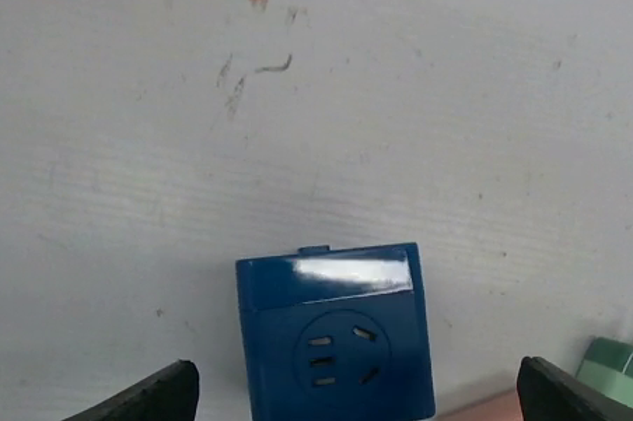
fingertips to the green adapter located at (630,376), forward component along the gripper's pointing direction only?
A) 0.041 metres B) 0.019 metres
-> A
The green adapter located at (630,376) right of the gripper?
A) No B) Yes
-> B
